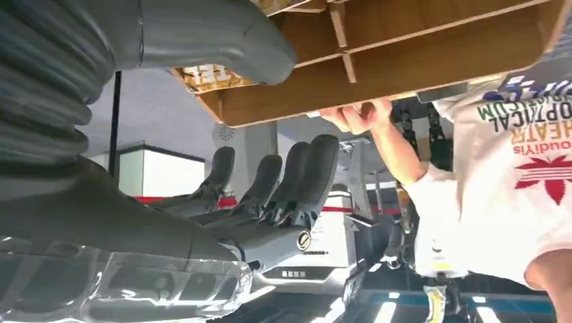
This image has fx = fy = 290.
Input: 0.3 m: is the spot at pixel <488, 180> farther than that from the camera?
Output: Yep
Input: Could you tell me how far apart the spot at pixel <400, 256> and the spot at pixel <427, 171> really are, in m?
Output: 1.325 m
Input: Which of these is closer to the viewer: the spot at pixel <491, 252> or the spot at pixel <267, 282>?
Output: The spot at pixel <491, 252>
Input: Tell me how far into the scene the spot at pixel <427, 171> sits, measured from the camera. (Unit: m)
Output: 0.687 m
